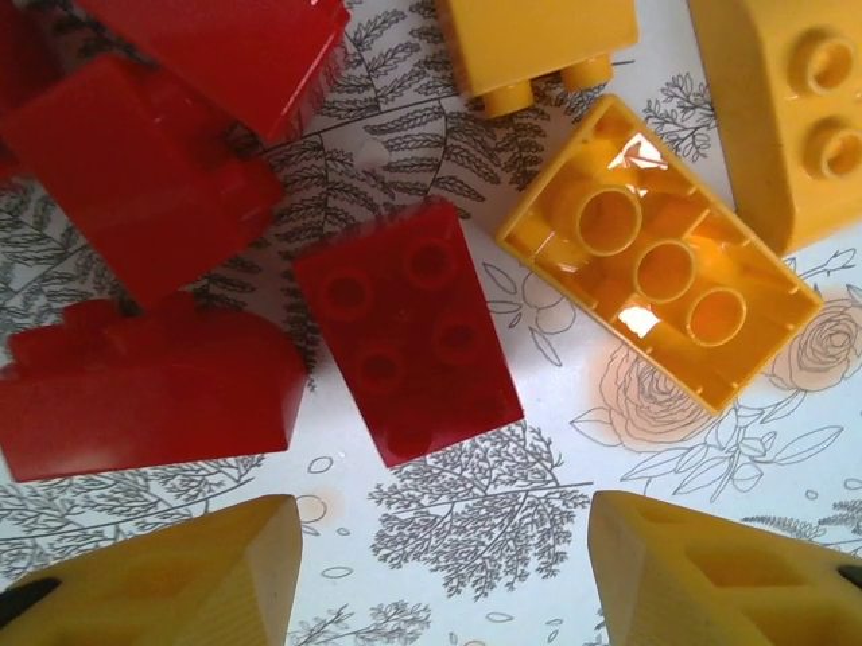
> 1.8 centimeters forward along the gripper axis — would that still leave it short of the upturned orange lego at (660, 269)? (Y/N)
Y
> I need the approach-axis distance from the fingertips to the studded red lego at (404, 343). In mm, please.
20
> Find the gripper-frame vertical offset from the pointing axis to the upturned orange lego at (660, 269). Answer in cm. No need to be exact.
up by 4
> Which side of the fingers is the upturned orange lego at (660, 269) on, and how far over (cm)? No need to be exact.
right by 4
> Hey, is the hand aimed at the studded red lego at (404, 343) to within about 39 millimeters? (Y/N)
Y
